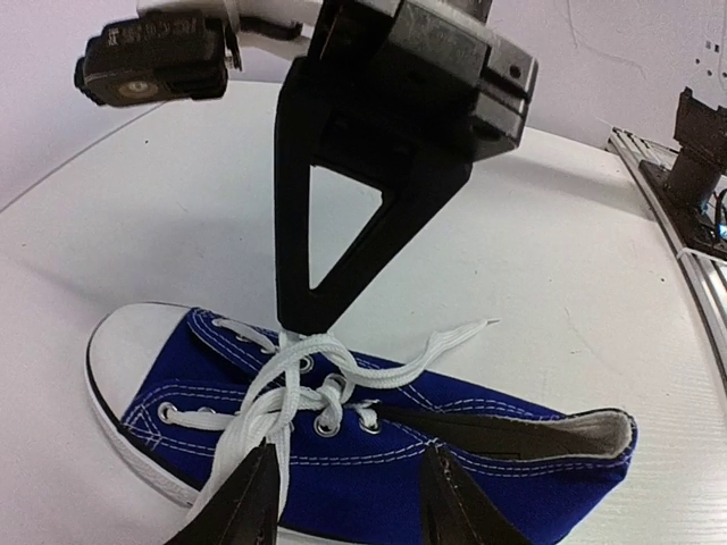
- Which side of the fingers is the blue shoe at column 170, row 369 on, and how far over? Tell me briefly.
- 81 millimeters to the left or so.
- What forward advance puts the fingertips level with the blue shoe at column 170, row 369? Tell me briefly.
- About 56 millimeters along the axis.
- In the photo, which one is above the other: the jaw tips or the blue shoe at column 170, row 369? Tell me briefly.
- In the photo, the blue shoe at column 170, row 369 is above the jaw tips.
